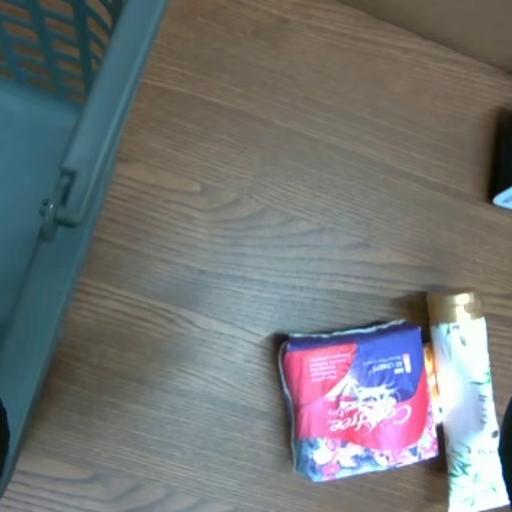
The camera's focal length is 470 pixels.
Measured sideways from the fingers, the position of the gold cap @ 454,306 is 19.5 centimetres right.
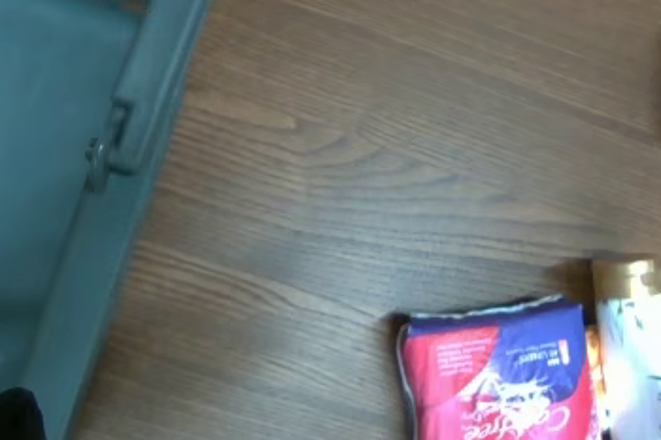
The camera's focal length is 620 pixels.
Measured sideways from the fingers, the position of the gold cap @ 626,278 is 19.5 centimetres right.
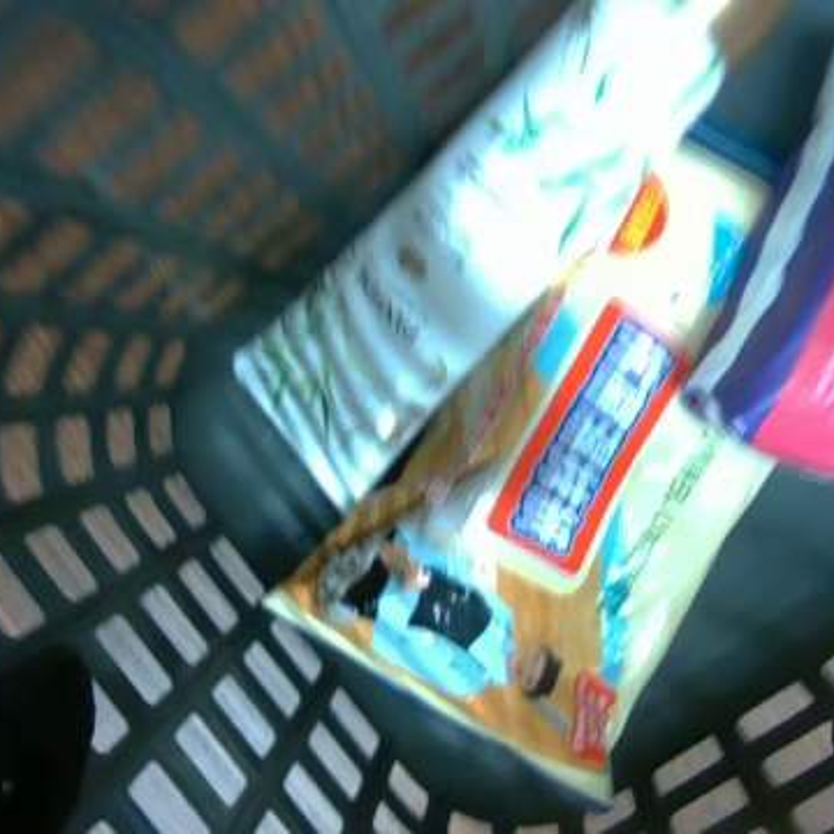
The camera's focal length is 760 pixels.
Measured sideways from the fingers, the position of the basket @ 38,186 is 8.5 centimetres left.
